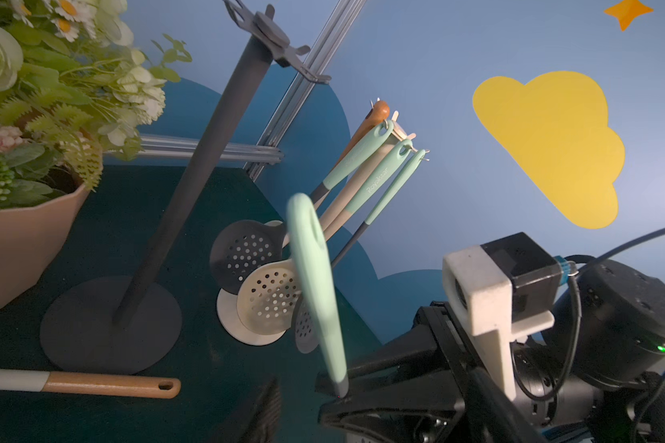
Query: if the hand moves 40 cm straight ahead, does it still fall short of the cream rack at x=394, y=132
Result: No.
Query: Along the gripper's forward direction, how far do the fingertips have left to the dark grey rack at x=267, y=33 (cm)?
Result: About 15 cm.
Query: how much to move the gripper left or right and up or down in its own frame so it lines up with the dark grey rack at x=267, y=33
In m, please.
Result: Left by 0.07 m; up by 0.11 m.
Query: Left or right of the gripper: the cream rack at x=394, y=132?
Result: Right.
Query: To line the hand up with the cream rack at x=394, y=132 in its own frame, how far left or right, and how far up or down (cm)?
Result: Right by 3 cm; up by 3 cm.
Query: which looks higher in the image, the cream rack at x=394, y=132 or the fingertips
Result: The cream rack at x=394, y=132.
